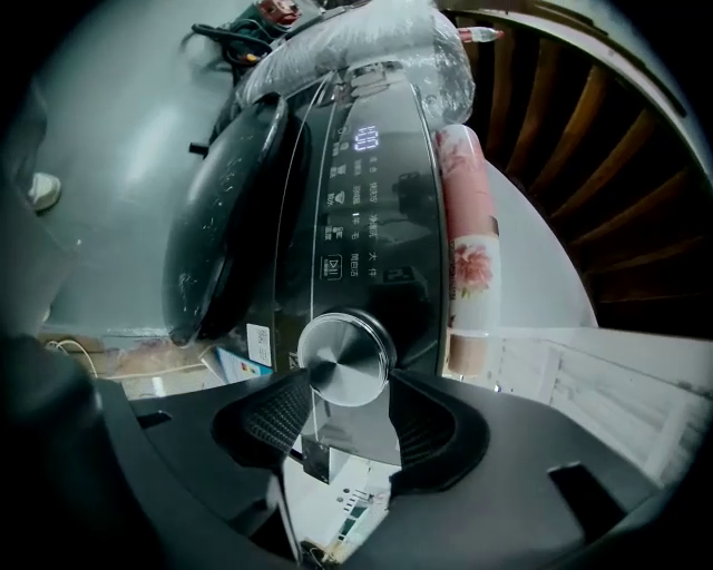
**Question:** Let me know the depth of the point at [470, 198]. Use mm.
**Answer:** 102

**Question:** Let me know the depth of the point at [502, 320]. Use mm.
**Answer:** 1134

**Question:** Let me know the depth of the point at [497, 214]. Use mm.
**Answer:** 1125

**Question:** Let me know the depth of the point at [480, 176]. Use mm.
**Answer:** 99

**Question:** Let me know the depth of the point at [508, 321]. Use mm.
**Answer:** 1109

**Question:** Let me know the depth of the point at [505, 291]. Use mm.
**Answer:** 1125

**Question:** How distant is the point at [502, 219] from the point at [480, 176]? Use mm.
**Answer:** 1604

